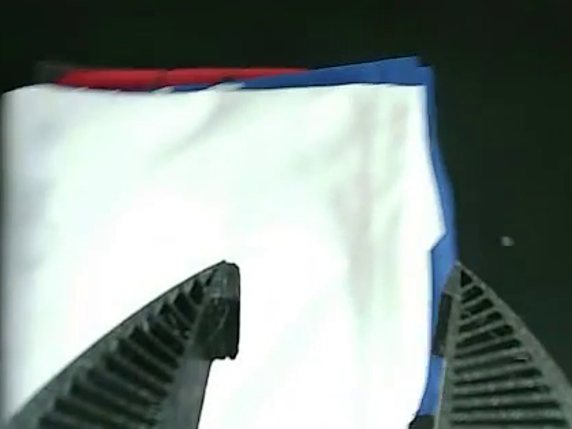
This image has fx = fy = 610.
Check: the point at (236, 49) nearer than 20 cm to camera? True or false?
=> False.
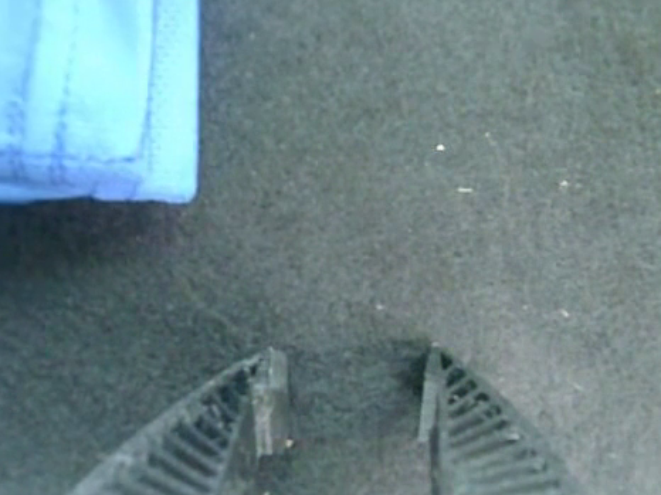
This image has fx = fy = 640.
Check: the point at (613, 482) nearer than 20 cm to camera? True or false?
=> True.
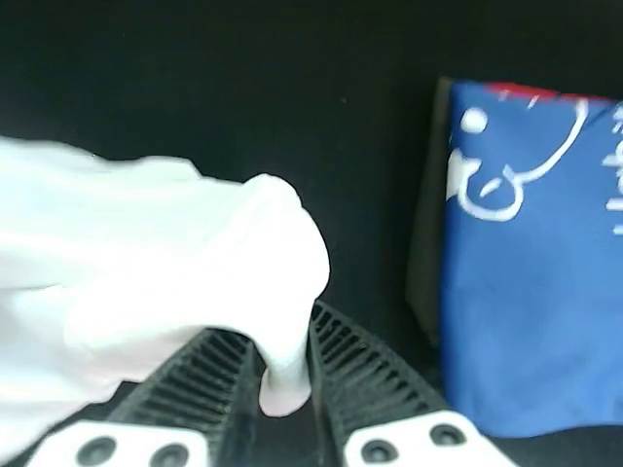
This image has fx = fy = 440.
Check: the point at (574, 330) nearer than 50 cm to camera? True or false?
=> True.
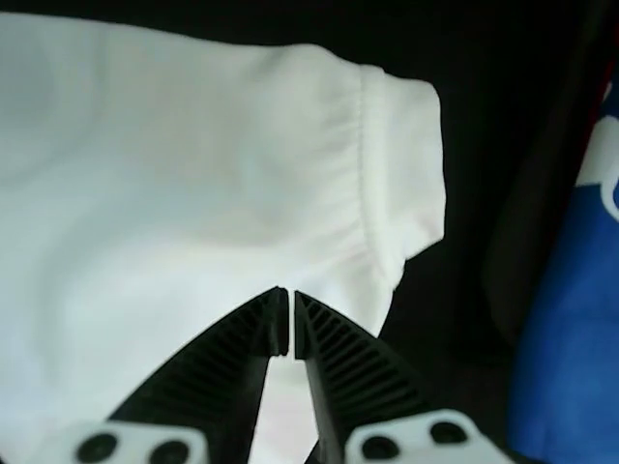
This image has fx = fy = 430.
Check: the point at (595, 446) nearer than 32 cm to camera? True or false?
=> True.
